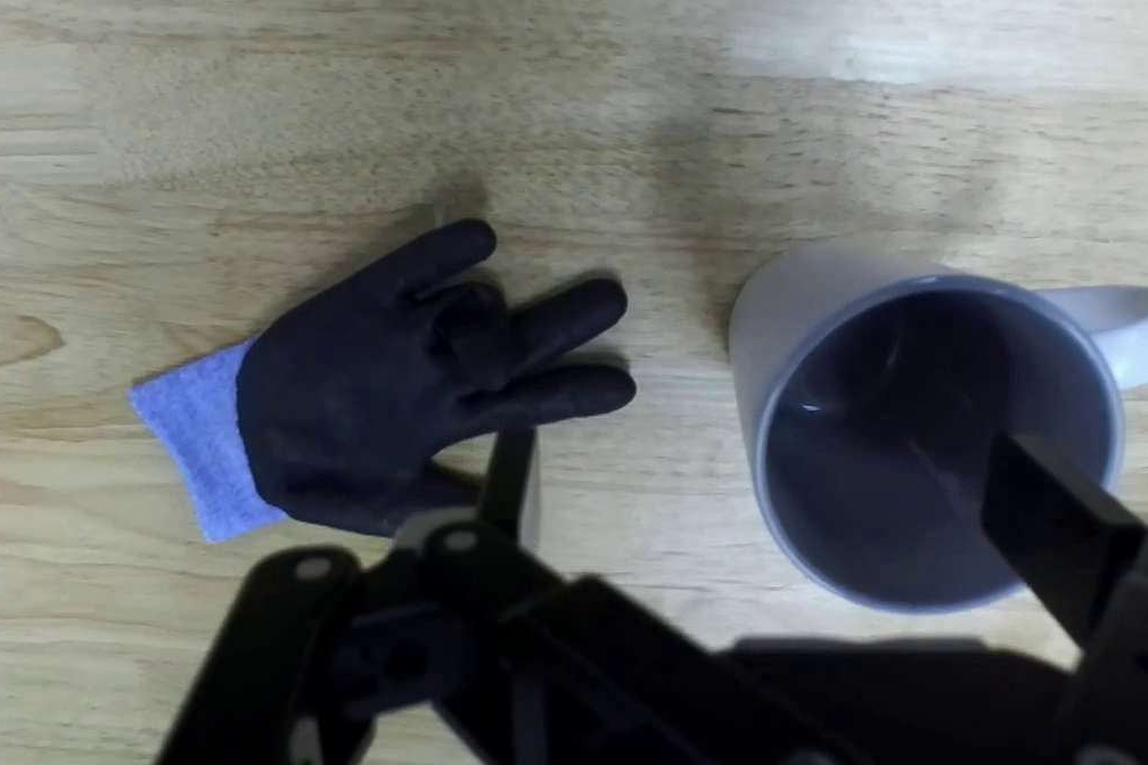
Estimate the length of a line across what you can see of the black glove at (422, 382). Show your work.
Actual size ≈ 15.9 cm
Edges: (254, 479), (610, 275)
Size in pixels = sqrt((610 - 254)^2 + (479 - 275)^2) = 410 px
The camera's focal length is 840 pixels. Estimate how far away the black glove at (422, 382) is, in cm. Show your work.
Distance = focal length * actual size / size in pixels = 840 * 15.9 / 410 = 32.6 cm
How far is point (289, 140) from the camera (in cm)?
30.5
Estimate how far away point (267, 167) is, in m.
0.31
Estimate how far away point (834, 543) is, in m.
0.22
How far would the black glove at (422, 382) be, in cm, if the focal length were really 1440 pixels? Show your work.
Distance = focal length * actual size / size in pixels = 1440 * 15.9 / 410 = 55.8 cm
